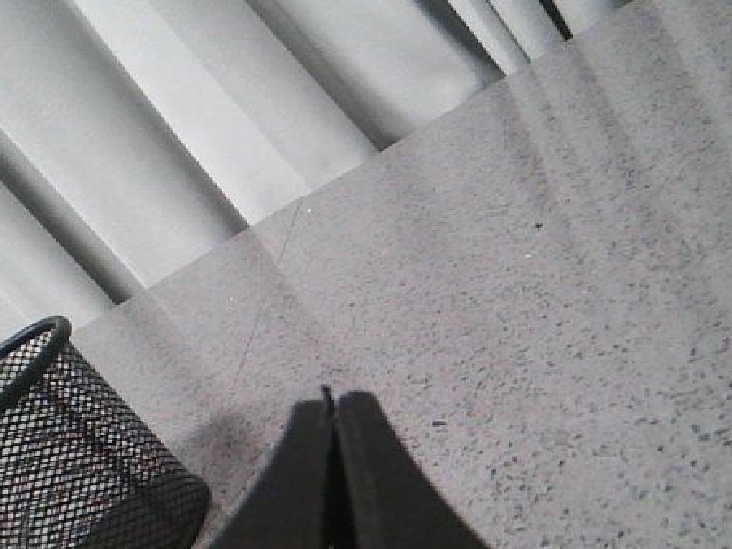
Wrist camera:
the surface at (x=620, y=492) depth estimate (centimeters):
21.4
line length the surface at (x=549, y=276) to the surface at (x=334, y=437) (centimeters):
23.7
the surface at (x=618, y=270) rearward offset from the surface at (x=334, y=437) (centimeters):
20.0
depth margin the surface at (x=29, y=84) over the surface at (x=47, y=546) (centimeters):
33.1
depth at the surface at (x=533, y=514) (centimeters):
22.6
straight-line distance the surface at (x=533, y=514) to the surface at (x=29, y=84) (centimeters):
55.0
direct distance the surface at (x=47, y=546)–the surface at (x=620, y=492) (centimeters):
20.2
